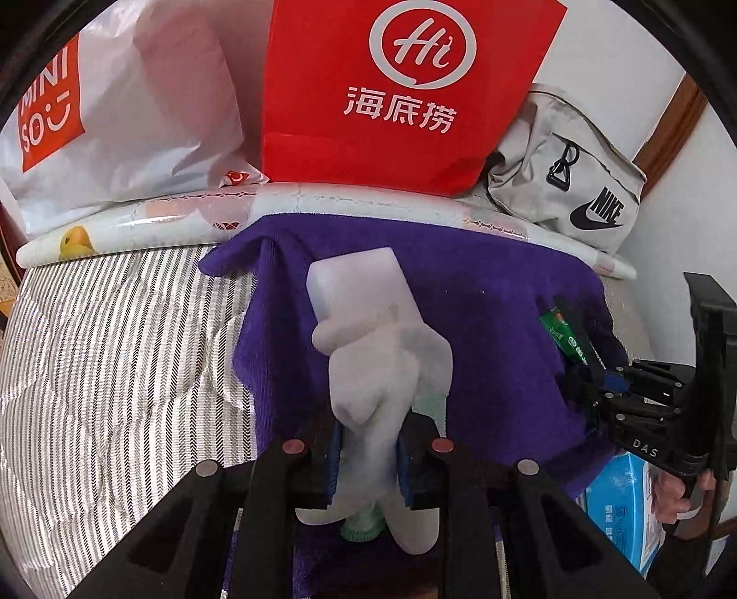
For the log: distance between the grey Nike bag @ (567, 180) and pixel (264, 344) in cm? 35.3 centimeters.
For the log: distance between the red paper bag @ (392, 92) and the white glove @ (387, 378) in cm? 21.6 centimeters.
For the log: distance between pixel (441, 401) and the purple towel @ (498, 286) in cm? 14.2 centimeters.
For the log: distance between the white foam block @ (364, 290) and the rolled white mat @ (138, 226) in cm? 17.0 centimeters.
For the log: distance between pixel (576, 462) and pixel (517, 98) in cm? 31.9 centimeters.
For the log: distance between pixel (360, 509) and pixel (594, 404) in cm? 18.8 centimeters.
